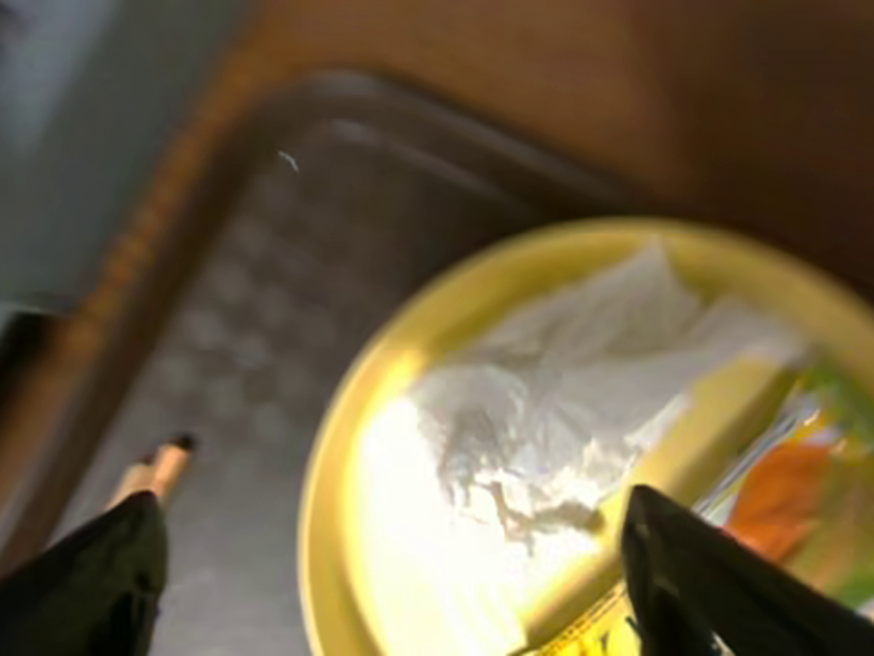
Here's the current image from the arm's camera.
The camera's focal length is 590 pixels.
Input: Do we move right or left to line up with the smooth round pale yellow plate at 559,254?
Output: right
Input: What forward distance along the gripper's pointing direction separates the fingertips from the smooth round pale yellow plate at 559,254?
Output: 98 millimeters
